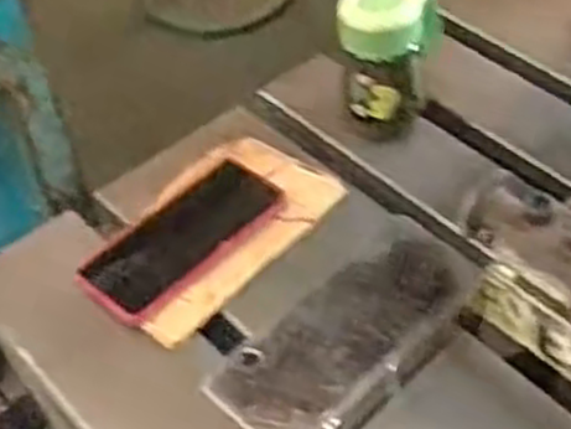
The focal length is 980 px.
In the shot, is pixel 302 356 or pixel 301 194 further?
pixel 301 194

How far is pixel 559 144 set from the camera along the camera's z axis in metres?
0.85

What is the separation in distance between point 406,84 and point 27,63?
418 millimetres

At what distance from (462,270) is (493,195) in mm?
49

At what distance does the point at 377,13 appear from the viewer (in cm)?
76.6

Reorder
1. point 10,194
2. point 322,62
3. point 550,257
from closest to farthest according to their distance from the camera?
1. point 550,257
2. point 322,62
3. point 10,194

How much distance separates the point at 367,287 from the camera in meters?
0.57

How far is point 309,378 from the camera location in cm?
54.7

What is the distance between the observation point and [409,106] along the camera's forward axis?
82.4 cm

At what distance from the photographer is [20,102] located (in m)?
1.04

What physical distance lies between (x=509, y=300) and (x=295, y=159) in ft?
0.99

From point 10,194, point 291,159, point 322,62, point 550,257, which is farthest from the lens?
point 10,194

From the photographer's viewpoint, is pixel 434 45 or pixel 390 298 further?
pixel 434 45

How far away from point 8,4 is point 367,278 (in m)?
0.56

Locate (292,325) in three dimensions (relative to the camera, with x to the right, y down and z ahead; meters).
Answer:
(0.004, 0.064, 0.564)

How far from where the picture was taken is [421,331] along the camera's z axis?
55.9 centimetres

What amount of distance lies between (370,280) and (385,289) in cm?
1.0

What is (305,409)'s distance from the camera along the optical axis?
52.6 cm

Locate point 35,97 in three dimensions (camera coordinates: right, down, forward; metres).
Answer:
(-0.263, -0.123, 1.046)

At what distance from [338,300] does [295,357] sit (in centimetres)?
4.3

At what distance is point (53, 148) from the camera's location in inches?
42.84

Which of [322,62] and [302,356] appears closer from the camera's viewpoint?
[302,356]

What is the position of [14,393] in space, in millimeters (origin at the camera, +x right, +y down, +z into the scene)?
(-222, 147, 817)
